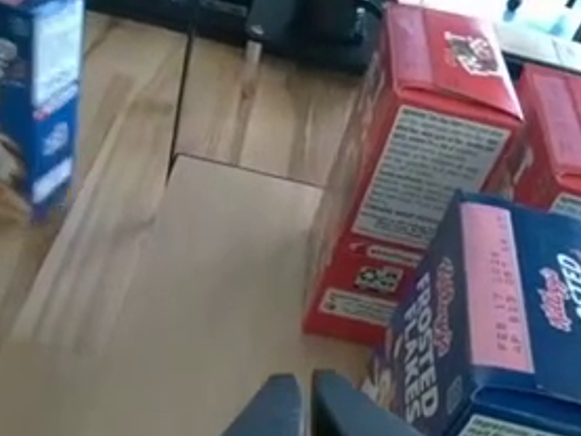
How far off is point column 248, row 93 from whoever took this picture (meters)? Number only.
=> 0.527
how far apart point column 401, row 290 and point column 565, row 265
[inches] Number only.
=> 4.5
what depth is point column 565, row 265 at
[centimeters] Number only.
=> 16.9
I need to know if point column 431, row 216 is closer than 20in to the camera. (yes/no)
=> yes
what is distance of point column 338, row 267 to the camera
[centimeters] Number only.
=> 27.5
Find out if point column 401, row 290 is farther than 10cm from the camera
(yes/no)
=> yes
